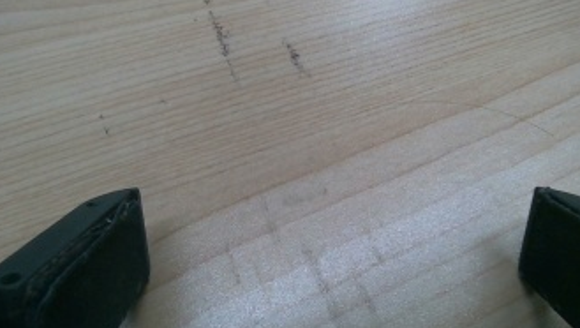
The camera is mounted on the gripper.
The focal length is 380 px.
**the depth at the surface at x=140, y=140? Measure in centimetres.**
around 11.9 cm

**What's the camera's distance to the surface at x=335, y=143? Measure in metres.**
around 0.118 m

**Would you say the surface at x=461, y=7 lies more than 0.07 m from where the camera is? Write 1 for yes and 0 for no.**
1

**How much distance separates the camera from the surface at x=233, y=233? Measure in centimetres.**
around 10.5 cm

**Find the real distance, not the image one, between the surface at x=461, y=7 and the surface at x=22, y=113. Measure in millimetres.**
around 158 mm

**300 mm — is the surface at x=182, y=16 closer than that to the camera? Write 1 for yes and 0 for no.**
1

